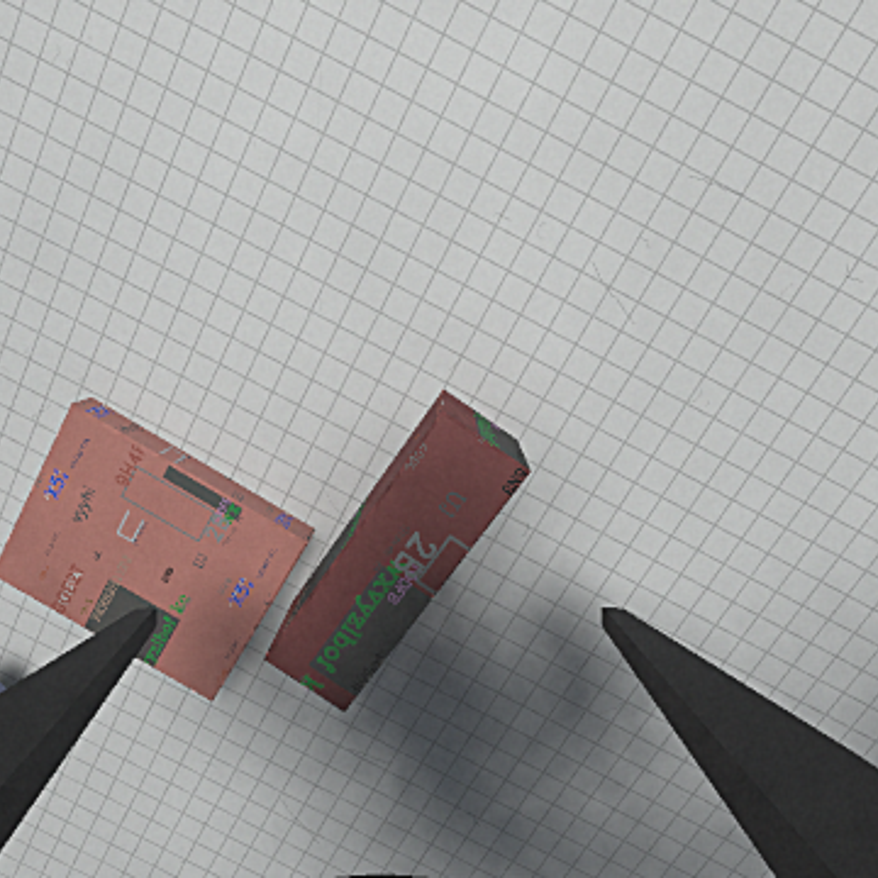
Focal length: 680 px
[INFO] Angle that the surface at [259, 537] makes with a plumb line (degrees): 90
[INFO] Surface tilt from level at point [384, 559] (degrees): 0
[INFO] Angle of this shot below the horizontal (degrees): 77
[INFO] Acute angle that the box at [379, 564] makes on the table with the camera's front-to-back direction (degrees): 31
